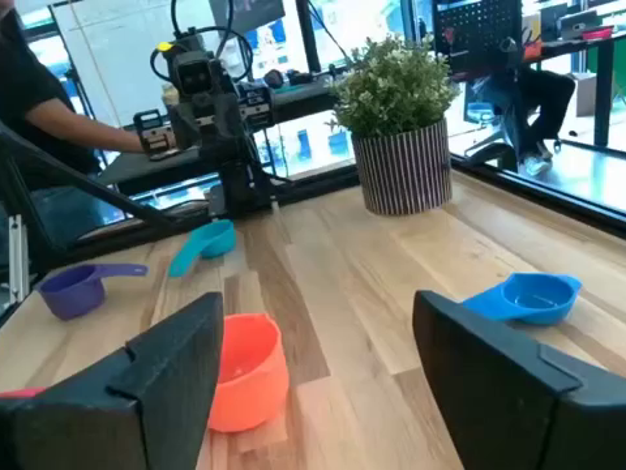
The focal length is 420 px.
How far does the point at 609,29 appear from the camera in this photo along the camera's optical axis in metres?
2.378

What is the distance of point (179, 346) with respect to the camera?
72 millimetres

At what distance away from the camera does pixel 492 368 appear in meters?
0.075

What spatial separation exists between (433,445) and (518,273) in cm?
18.3

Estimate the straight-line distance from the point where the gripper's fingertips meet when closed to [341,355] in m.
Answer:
0.272

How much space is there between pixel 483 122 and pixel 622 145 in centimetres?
85.0

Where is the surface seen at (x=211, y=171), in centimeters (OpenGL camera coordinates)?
(-17.8, 11.1, -73.2)

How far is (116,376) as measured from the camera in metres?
0.061

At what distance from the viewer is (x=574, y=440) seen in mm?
58

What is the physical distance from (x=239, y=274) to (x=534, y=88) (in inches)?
110.36

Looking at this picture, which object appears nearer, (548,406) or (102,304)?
(548,406)

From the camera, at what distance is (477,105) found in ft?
9.805

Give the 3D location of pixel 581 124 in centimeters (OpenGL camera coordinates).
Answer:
(199.9, 82.6, -330.2)

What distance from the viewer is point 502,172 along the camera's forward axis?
643 mm

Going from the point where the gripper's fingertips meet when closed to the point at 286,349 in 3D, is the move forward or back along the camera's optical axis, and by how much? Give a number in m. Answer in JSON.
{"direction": "forward", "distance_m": 0.279}

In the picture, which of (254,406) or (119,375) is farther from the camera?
(254,406)

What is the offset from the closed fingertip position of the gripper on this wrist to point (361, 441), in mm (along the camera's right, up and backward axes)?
(29, -119, -174)

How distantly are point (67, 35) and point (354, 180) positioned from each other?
2.889 metres

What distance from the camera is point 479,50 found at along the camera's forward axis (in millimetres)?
2336

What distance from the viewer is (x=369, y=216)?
63.4 cm

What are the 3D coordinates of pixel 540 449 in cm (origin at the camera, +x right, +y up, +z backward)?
(3.4, -3.2, -6.5)

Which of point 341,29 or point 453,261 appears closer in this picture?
point 453,261

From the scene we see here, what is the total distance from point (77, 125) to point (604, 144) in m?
3.214

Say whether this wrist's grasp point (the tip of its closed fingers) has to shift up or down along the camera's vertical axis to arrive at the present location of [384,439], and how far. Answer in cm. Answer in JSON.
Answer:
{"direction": "down", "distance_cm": 11.6}

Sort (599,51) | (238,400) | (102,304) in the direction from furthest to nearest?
(599,51) > (102,304) > (238,400)

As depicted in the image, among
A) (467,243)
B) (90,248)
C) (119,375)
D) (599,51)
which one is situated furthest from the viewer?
(599,51)

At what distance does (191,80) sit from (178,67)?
0.073ft
